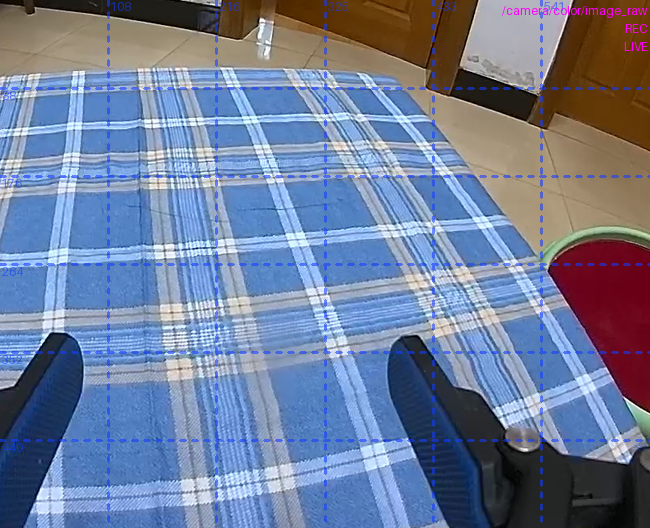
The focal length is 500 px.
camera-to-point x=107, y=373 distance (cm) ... 22.9
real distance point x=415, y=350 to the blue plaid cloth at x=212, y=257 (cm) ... 21.2
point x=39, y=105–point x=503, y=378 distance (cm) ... 42.6
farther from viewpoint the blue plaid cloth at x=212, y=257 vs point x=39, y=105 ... point x=39, y=105
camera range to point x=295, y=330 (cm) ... 27.4
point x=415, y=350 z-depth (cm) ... 10.7
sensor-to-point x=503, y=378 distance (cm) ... 27.7
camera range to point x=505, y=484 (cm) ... 7.3
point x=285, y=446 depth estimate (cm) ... 22.5
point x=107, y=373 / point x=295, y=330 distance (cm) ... 10.4
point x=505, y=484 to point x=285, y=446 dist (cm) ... 16.7
